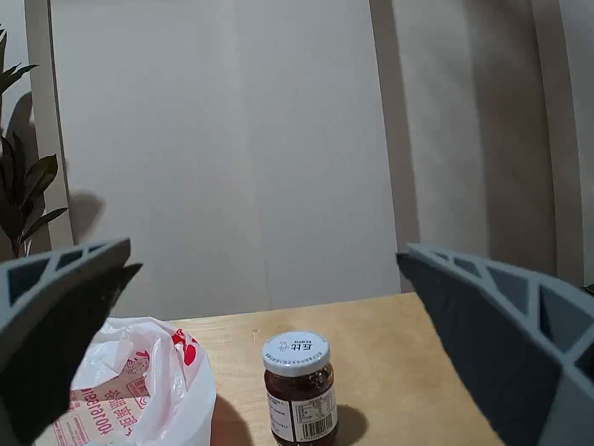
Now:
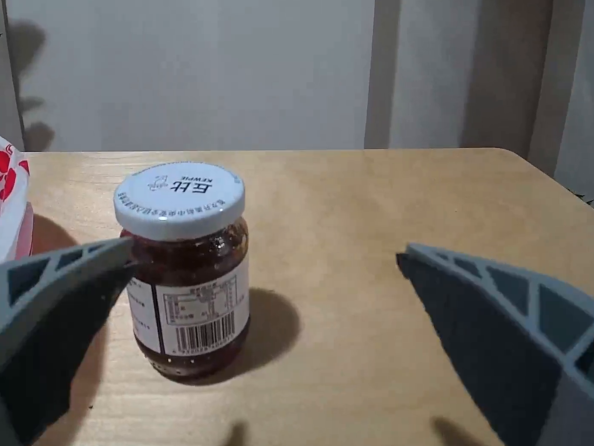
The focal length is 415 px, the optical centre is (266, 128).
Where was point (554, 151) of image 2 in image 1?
[579, 248]
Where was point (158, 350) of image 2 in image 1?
[292, 439]
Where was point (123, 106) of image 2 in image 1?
[174, 261]
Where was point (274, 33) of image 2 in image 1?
[303, 183]
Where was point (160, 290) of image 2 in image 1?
[293, 403]
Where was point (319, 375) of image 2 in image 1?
out of view
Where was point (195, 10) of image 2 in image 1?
[233, 169]
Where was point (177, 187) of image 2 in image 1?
[294, 347]
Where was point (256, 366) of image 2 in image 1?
out of view
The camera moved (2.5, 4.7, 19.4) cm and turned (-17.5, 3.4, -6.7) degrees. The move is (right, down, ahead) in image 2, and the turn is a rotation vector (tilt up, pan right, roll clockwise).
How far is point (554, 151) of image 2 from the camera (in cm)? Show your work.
Same point in image 1: (579, 248)
Lens distortion: too large to triangulate
Estimated depth ≈ 150.8 cm
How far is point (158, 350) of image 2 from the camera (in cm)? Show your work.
Same point in image 1: (292, 439)
Lens distortion: too large to triangulate
Estimated depth ≈ 17.8 cm
